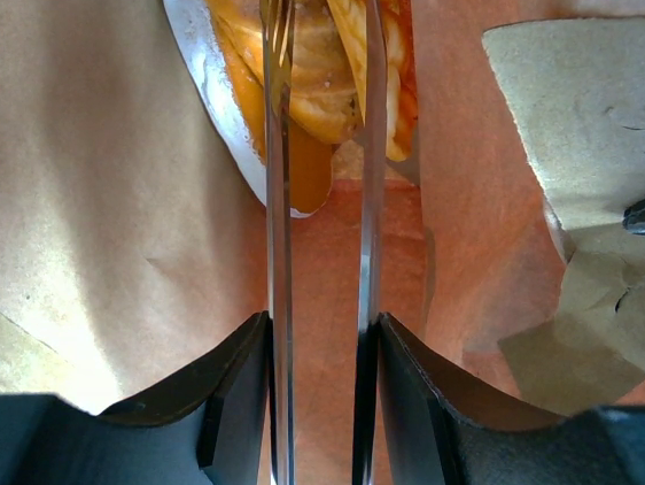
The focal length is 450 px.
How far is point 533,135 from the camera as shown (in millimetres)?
93

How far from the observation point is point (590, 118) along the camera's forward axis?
0.268 ft

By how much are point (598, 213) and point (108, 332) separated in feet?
0.706

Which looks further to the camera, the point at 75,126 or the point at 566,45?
the point at 75,126

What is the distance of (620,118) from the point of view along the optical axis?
0.257ft

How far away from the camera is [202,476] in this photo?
6.8 centimetres

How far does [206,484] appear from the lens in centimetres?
7.0

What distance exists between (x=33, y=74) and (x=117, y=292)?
10.6cm

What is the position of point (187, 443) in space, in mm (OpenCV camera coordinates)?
(-19, 28, 62)

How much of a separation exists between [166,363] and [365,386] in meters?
0.175

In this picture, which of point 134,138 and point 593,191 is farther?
point 134,138

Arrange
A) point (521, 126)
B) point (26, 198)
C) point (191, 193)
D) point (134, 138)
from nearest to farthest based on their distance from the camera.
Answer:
point (521, 126) → point (26, 198) → point (134, 138) → point (191, 193)

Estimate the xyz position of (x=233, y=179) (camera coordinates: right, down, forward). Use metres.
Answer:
(-0.057, -0.040, 0.292)

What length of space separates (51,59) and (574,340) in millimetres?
214

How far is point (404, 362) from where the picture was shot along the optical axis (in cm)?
9.3

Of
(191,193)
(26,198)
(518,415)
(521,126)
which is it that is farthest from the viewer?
(191,193)

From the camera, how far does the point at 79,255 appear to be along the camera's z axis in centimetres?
20.4

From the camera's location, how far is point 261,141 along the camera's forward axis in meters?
0.269

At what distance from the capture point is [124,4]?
7.87 inches

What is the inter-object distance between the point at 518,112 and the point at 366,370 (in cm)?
7.3

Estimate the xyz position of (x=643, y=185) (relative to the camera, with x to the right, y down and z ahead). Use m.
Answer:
(0.067, -0.012, 0.093)

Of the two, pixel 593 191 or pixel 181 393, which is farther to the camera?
pixel 593 191

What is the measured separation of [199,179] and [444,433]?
23.0cm
